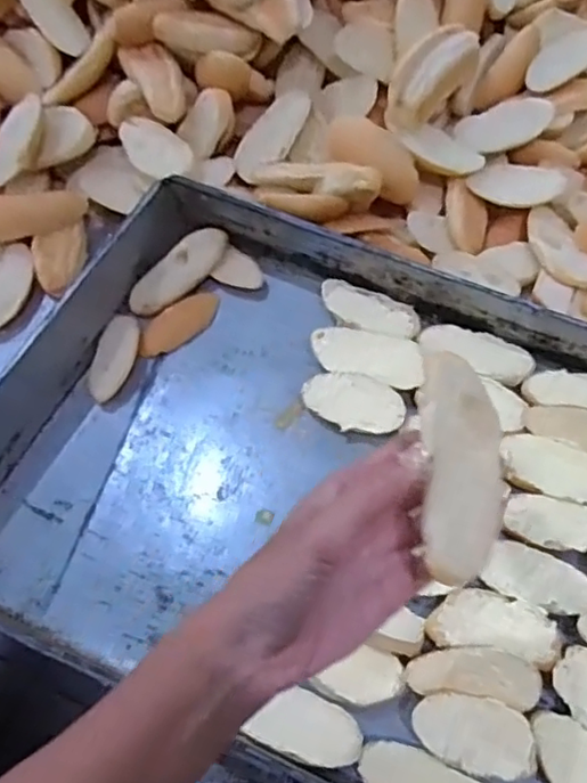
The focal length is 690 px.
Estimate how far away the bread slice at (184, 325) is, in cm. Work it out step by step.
Opposite edges: (139, 350), (219, 302)
True size ≈ 7.9 cm
Size in pixels = √((219 − 139)² + (350 − 302)²) = 93 px
Distance from the camera = focal length × true size / size in pixels = 690 × 7.9 / 93 = 58.6 cm
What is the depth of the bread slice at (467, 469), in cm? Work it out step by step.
Opposite edges: (458, 355), (461, 587)
True size ≈ 10.3 cm
Size in pixels = √((461 − 458)² + (587 − 355)²) = 232 px
Distance from the camera = focal length × true size / size in pixels = 690 × 10.3 / 232 = 30.6 cm
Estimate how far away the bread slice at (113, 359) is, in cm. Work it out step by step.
Opposite edges: (130, 315), (98, 403)
True size ≈ 7.7 cm
Size in pixels = √((130 − 98)² + (403 − 315)²) = 94 px
Distance from the camera = focal length × true size / size in pixels = 690 × 7.7 / 94 = 56.5 cm
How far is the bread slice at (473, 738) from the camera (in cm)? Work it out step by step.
Opposite edges: (411, 726), (534, 747)
True size ≈ 7.8 cm
Size in pixels = √((534 − 411)² + (747 − 726)²) = 125 px
Distance from the camera = focal length × true size / size in pixels = 690 × 7.8 / 125 = 43.1 cm
